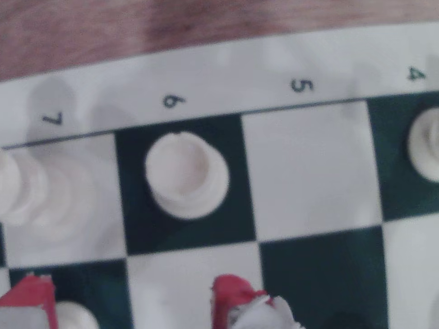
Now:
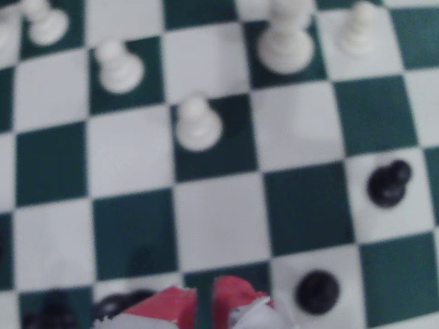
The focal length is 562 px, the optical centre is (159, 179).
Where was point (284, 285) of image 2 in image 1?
out of view
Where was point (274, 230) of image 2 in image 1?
out of view
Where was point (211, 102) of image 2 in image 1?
out of view
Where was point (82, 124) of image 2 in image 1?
out of view
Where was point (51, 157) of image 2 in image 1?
out of view
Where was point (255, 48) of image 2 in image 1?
out of view
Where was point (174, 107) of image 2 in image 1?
out of view
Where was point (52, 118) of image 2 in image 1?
out of view
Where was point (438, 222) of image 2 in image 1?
out of view
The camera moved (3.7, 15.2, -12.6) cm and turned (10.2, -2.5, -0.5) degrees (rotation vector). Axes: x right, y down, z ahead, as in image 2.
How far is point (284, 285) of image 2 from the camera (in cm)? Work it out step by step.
Match in image 1: out of view, so can't triangulate
Depth ~ 22.1 cm
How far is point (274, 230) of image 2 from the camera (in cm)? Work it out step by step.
Match in image 1: out of view, so can't triangulate
Depth ~ 22.8 cm
